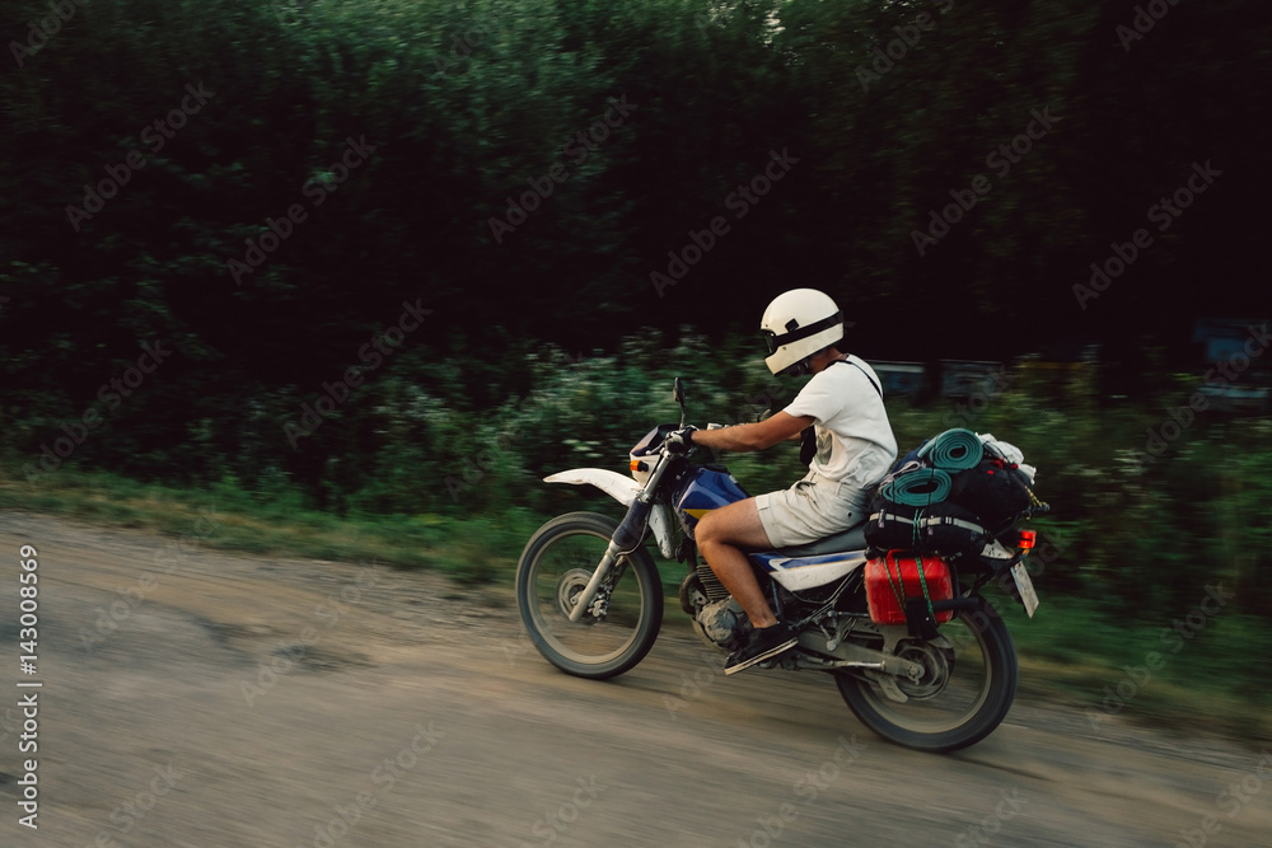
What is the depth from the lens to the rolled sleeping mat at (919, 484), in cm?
459.8
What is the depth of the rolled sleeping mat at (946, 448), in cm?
461.3
